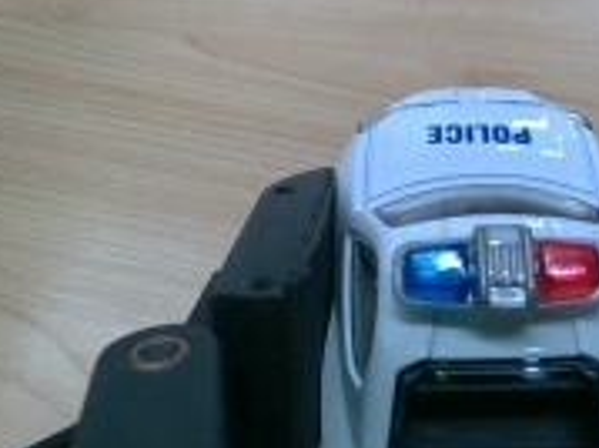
> what depth is point (463, 45) at
21.6 cm
> what depth is point (125, 25) at
25.1 cm
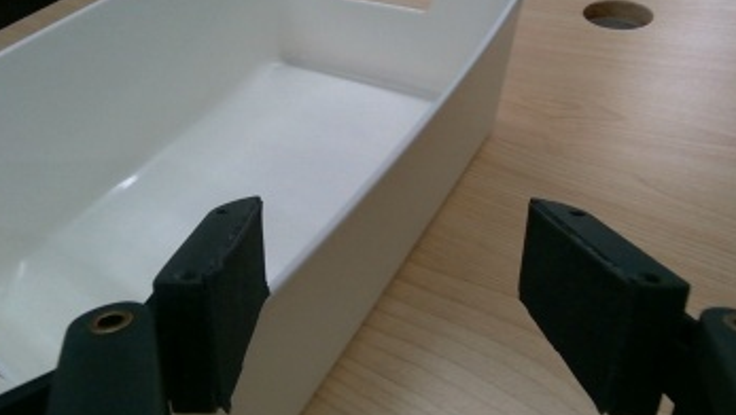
> what depth is point (191, 128) at
30.7 cm
> what depth is point (611, 280) at
7.2 cm
